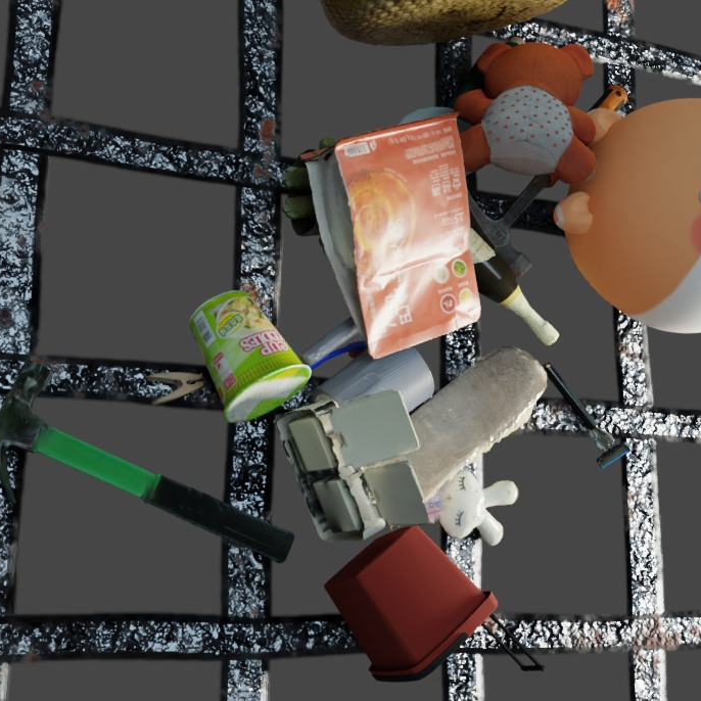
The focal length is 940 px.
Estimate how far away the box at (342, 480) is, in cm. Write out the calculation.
Edge pixels: (328, 399), (366, 539)
True size across the line of sight ≈ 14.3 cm
Size in the image = √((366 - 328)² + (539 - 399)²) = 145 px
Distance from the camera = focal length · true size / size in the image = 940 · 14.3 / 145 = 92.7 cm
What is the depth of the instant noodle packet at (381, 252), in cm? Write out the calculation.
Edge pixels: (376, 131), (428, 341)
True size across the line of sight ≈ 22.3 cm
Size in the image = √((428 - 376)² + (341 - 131)²) = 216 px
Distance from the camera = focal length · true size / size in the image = 940 · 22.3 / 216 = 97.0 cm
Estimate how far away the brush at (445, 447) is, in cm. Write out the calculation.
Edge pixels: (532, 355), (379, 510)
True size across the line of sight ≈ 23.8 cm
Size in the image = √((532 - 379)² + (510 - 355)²) = 218 px
Distance from the camera = focal length · true size / size in the image = 940 · 23.8 / 218 = 102.6 cm
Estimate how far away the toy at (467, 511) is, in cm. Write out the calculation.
Edge pixels: (428, 506), (503, 528)
True size across the line of sight ≈ 8.7 cm
Size in the image = √((503 - 428)² + (528 - 506)²) = 78 px
Distance from the camera = focal length · true size / size in the image = 940 · 8.7 / 78 = 104.8 cm
